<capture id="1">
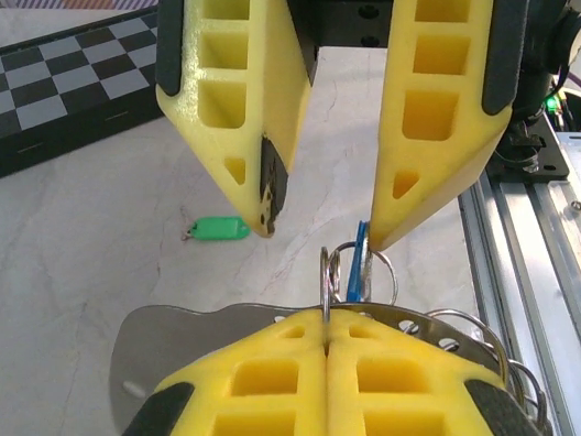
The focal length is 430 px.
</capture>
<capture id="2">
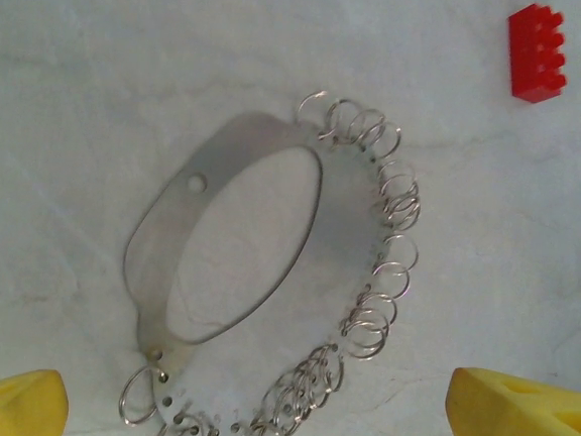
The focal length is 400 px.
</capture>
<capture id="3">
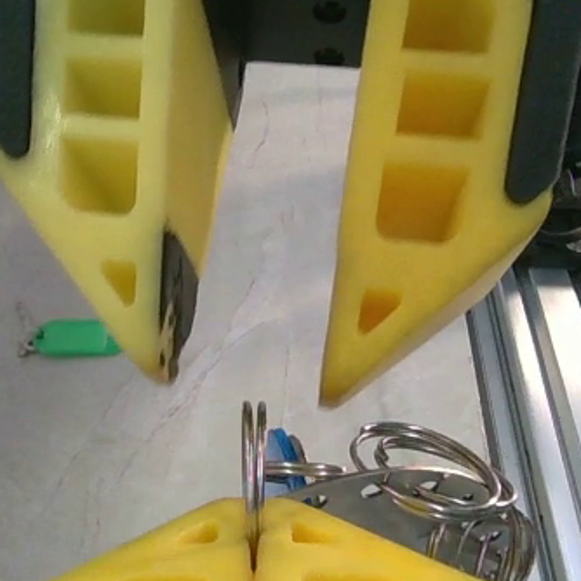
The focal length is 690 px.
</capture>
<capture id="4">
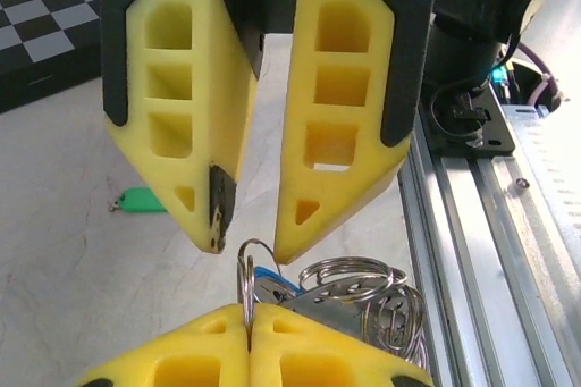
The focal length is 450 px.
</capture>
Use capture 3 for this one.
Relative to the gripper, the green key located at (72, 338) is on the left.
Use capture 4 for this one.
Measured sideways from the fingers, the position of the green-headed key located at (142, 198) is 3.2 inches to the left.
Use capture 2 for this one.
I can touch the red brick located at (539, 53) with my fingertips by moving 8.4 inches to the right, 2.7 inches up and 9.9 inches forward.
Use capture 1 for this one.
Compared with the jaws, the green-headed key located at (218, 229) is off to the left.
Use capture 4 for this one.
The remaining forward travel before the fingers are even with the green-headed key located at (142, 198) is 9.1 inches.
